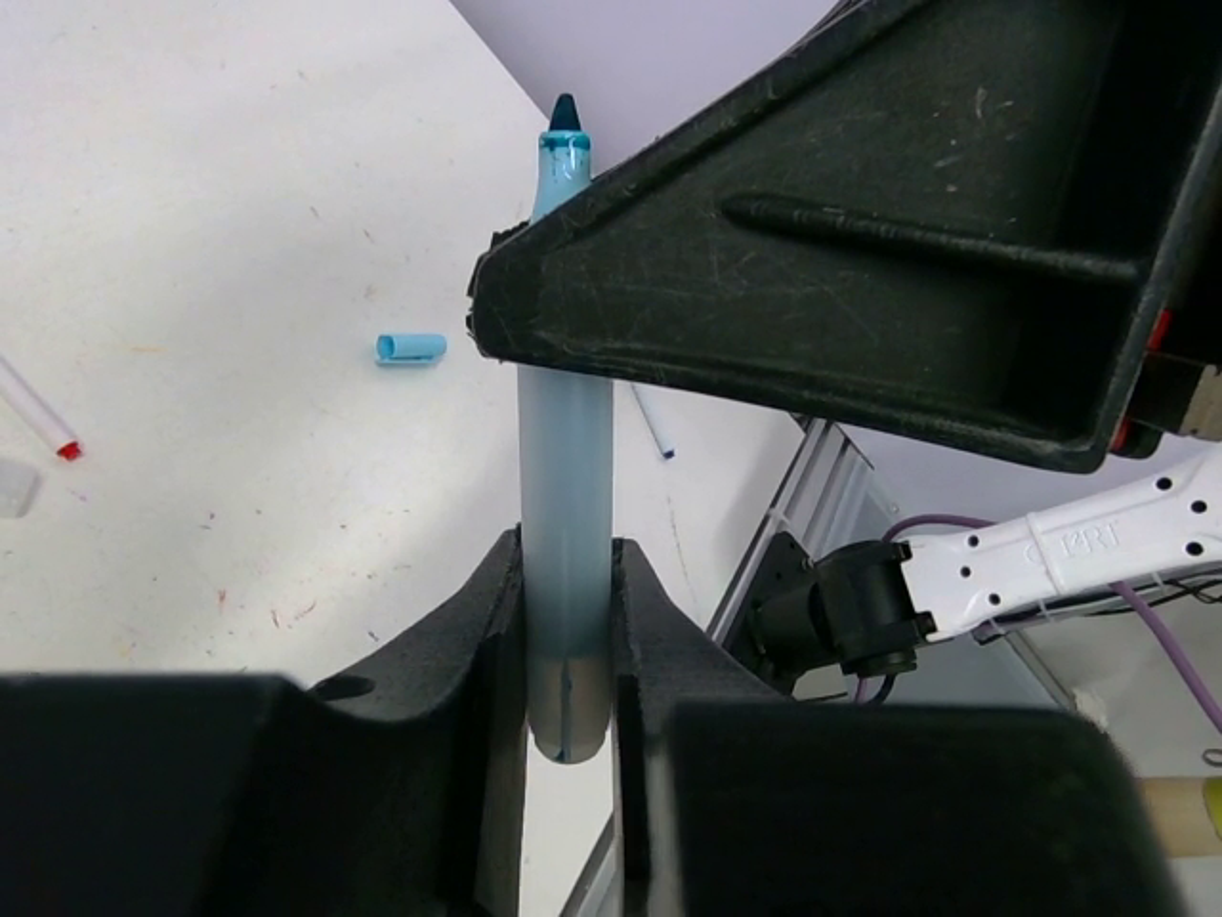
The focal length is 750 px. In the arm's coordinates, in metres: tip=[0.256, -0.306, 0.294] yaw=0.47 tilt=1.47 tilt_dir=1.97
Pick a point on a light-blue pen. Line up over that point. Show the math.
Light-blue pen: at (566, 409)
Spot straight below the gripper: (578, 552)
Offset right in the image ~ -0.031 m
Offset up in the image ~ -0.003 m
Image right, in the arm's axes = (cos(yaw), sin(yaw)) = (cos(0.47), sin(0.47)) = (0.892, 0.453)
Image up, in the arm's axes = (-sin(yaw), cos(yaw)) = (-0.453, 0.892)
Move = offset right * image right + offset up * image up = -0.031 * (0.892, 0.453) + (-0.003) * (-0.453, 0.892) = (-0.026, -0.017) m
Goal = tip + move = (0.256, -0.306) + (-0.026, -0.017) = (0.230, -0.323) m
Length of the move = sqrt((-0.026)**2 + (-0.017)**2) = 0.031 m
Lined up already (within 0.02 m)? 0.031 >= 0.02, so no
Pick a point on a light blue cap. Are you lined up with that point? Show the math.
Light blue cap: at (396, 348)
Spot straight below the gripper: (578, 552)
Offset right in the image ~ 0.025 m, after correcting for the viewing angle (in raw pixels, the point is left of the landing spot)
Offset up in the image ~ 0.242 m
Image right, in the arm's axes = (cos(yaw), sin(yaw)) = (cos(0.47), sin(0.47)) = (0.892, 0.453)
Image up, in the arm's axes = (-sin(yaw), cos(yaw)) = (-0.453, 0.892)
Move = offset right * image right + offset up * image up = 0.025 * (0.892, 0.453) + 0.242 * (-0.453, 0.892) = (-0.087, 0.227) m
Goal = tip + move = (0.256, -0.306) + (-0.087, 0.227) = (0.169, -0.079) m
Length of the move = sqrt((-0.087)**2 + 0.227**2) = 0.243 m
Lined up (within 0.02 m)? 0.243 >= 0.02, so no
